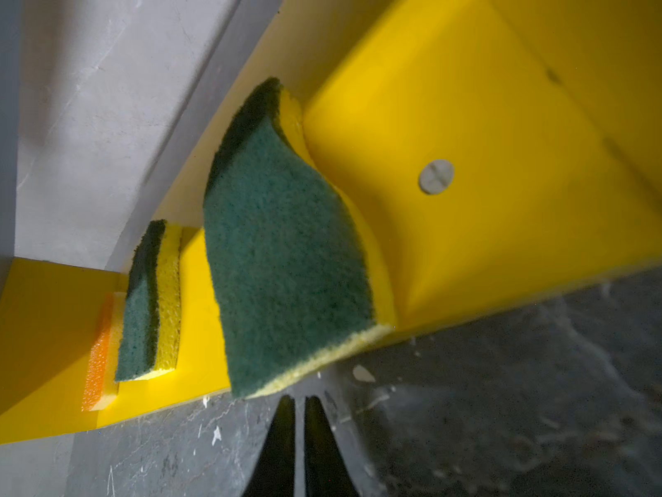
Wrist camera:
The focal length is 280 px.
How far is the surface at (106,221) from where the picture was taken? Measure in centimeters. 52.8 cm
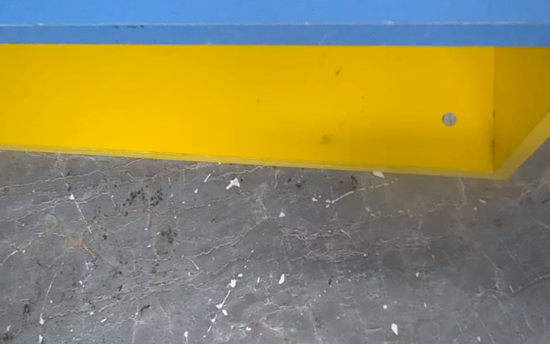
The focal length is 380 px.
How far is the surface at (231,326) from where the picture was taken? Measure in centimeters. 26.4 cm
